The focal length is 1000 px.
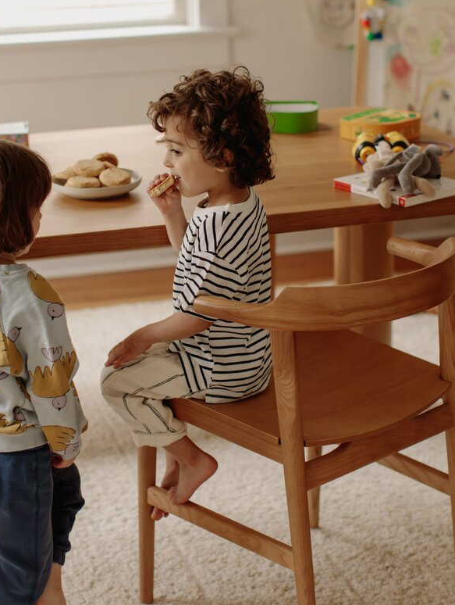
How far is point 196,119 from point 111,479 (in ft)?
3.61

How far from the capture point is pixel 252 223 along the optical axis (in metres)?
1.68

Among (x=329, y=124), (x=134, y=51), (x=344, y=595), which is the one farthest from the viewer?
(x=134, y=51)

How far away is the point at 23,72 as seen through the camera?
3566mm

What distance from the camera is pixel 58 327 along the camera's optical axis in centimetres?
148

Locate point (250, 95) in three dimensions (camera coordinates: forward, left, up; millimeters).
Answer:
(1683, -38, 349)

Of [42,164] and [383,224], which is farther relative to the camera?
[383,224]

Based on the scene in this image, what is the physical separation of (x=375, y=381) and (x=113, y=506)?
2.62 feet

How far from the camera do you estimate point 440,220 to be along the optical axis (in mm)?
4130

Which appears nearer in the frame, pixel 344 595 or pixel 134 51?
pixel 344 595

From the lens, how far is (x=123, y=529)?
223cm

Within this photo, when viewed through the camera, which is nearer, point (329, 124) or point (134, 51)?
point (329, 124)

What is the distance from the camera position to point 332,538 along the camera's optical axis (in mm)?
2184

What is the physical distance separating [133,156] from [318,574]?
99 centimetres

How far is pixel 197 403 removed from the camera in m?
1.75

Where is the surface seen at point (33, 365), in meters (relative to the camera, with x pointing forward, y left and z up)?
(1.48, 0.29, -0.09)

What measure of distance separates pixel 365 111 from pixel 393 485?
93cm

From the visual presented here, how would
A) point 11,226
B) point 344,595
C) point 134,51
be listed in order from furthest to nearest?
point 134,51 > point 344,595 > point 11,226

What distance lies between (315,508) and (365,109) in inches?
41.5

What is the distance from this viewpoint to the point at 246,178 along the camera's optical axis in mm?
1690

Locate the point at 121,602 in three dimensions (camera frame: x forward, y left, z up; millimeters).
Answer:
(1980, 208, -587)

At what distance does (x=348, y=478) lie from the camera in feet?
7.91

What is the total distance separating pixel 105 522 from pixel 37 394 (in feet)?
2.74
